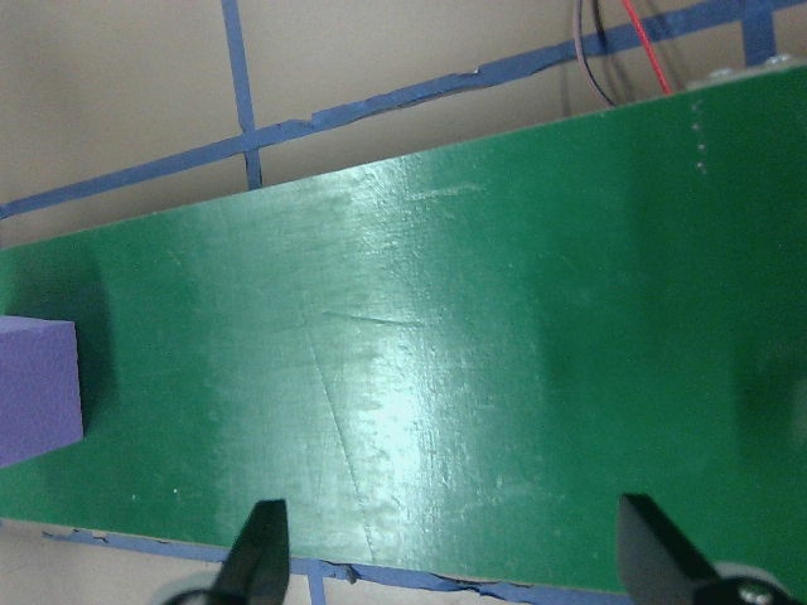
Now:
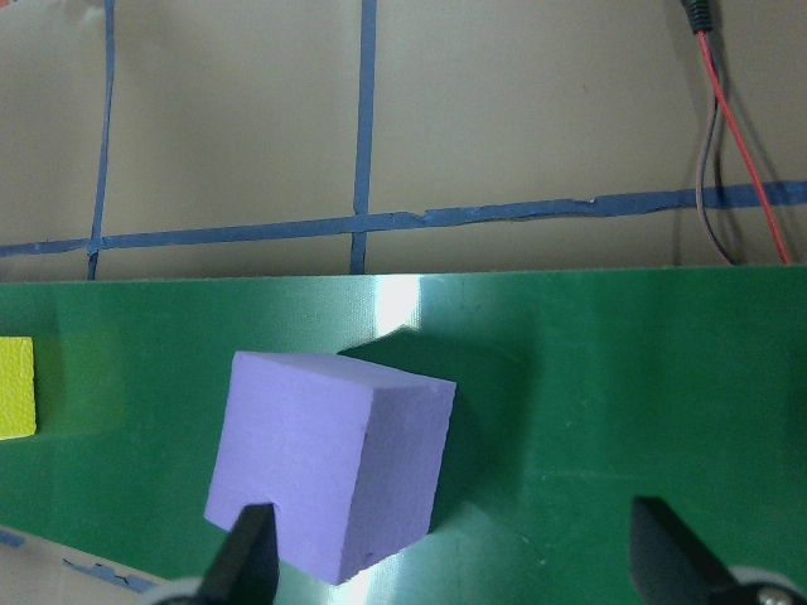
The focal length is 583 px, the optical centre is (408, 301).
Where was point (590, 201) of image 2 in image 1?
[474, 71]
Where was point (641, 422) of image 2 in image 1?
[535, 288]
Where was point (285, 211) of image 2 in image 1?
[172, 142]
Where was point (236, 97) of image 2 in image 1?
[94, 26]
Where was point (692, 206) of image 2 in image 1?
[575, 57]
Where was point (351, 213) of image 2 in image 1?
[238, 132]
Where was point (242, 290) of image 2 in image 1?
[129, 231]
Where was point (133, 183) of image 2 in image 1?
[10, 142]
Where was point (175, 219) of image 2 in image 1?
[63, 173]
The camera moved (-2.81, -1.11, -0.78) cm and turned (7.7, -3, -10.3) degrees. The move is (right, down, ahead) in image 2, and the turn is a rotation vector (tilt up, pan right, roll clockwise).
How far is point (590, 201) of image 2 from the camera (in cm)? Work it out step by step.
In image 1: (474, 71)
Lens distortion: small
Corrected for the turn = (474, 71) rotated by (-7.7, 3, 10.3) degrees = (534, 173)
Shift in x = 534 - 590 = -56 px
Pixels from centre = 534 - 408 = 126 px
Depth = (focal length * move right - pixels from centre * move ahead) / shift = (583 * (-2.81) - 126 * (-0.78)) / (-56) = (-1638.23 - (-98.28)) / (-56) = -1539.95 / (-56) = 27.5 cm
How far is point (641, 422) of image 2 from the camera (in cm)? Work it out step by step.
In image 1: (535, 288)
Lens distortion: small
Corrected for the turn = (535, 288) rotated by (-7.7, 3, 10.3) degrees = (562, 393)
Shift in x = 562 - 641 = -79 px
Pixels from centre = 562 - 408 = 154 px
Depth = (focal length * move right - pixels from centre * move ahead) / shift = (583 * (-2.81) - 154 * (-0.78)) / (-79) = (-1638.23 - (-120.12)) / (-79) = -1518.11 / (-79) = 19.2 cm
